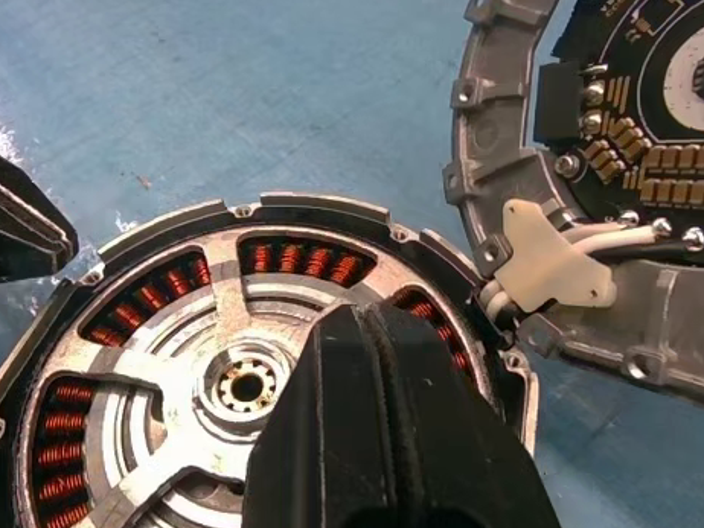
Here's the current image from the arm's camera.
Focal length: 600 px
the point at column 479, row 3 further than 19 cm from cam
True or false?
false
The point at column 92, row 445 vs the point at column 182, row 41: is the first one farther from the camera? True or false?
false
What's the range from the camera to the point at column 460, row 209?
11.7 cm or so.
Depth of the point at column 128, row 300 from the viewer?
The camera is 12.1 cm from the point at column 128, row 300.
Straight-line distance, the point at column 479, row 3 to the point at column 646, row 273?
It's about 5.8 cm.
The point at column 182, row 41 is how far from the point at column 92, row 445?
About 16.9 cm, straight-line.
